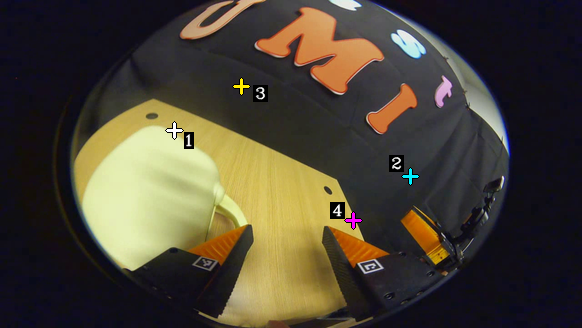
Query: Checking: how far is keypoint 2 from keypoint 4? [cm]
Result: 39.7
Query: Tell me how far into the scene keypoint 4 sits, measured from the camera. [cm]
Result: 58.6
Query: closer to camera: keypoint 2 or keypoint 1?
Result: keypoint 1
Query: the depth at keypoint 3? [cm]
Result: 40.8
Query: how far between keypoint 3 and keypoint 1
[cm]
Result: 30.3
